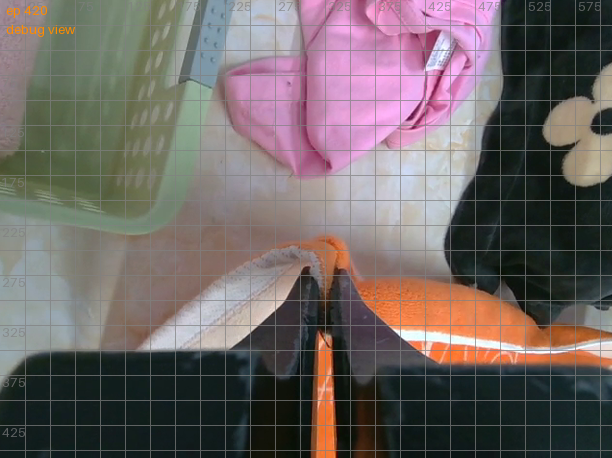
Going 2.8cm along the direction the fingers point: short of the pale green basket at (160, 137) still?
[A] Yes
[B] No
A
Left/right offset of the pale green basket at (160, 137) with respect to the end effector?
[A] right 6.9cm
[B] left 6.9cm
B
